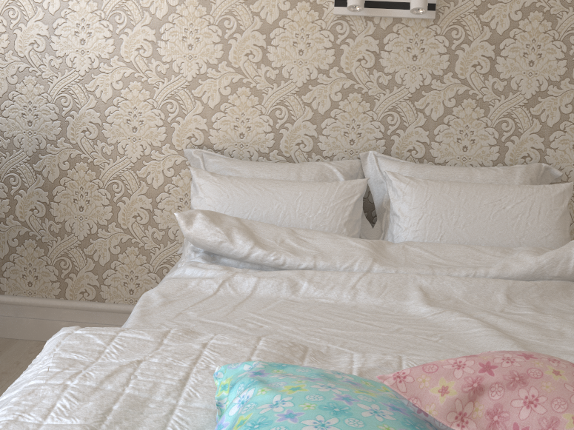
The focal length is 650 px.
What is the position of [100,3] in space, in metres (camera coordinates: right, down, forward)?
(-0.63, -0.71, 2.14)

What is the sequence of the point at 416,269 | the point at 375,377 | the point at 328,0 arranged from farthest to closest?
the point at 328,0, the point at 416,269, the point at 375,377

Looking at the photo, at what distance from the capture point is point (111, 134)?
7.31 feet

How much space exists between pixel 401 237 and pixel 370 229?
0.60 ft

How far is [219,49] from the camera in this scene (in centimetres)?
214

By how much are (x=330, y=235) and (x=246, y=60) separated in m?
0.72

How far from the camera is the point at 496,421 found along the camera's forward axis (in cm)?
74

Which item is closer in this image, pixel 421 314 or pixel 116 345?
pixel 116 345

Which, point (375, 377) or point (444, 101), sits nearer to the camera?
point (375, 377)

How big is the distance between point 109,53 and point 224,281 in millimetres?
1031

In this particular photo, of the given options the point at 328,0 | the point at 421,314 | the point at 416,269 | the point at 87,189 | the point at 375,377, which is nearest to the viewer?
the point at 375,377

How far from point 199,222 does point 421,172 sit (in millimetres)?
738

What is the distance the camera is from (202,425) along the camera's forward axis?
0.93 m

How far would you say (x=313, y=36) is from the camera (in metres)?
2.11

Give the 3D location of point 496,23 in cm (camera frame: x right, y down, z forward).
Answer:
(67, -61, 206)

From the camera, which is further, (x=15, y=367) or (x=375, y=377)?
(x=15, y=367)

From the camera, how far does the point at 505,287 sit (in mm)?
1575

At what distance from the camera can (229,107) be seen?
2.18 meters

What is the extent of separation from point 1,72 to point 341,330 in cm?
156

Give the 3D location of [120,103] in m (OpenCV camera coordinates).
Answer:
(-0.57, -0.38, 2.20)

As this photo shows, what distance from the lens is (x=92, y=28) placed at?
215 cm

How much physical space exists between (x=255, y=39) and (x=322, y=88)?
0.28 meters

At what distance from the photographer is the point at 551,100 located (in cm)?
209
